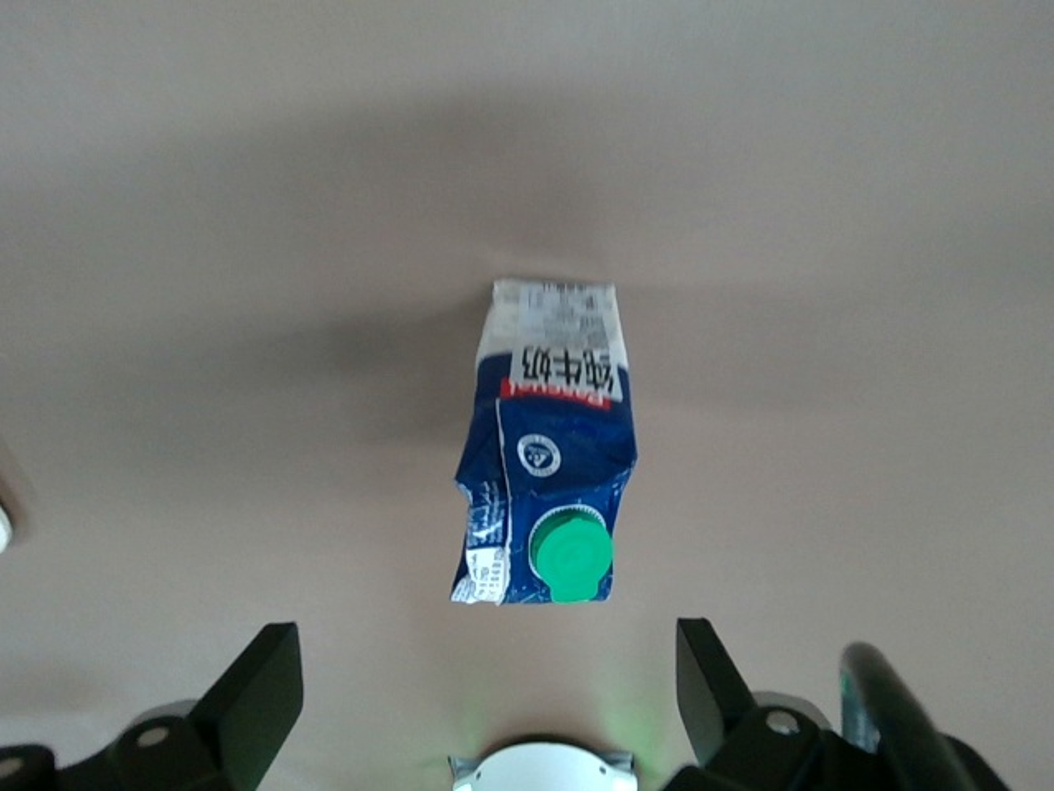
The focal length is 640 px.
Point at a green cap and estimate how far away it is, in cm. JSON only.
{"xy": [572, 551], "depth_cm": 23.7}
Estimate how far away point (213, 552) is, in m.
0.516
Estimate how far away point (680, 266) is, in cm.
38.9
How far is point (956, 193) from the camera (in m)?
0.364
